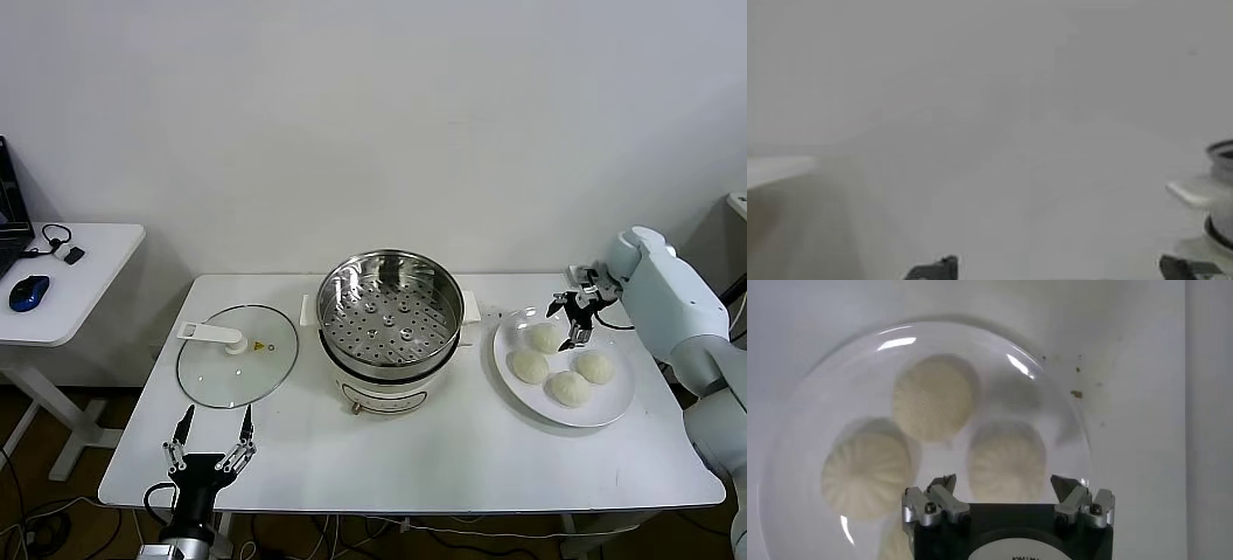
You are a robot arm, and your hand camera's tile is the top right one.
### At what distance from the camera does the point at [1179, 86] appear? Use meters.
~0.678 meters

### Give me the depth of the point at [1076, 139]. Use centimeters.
~70.2 centimeters

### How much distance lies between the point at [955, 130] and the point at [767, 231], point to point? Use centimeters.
~31.9 centimeters

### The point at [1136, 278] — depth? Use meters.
~0.711 meters

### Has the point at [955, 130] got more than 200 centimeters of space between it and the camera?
No

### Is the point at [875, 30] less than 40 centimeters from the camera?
No

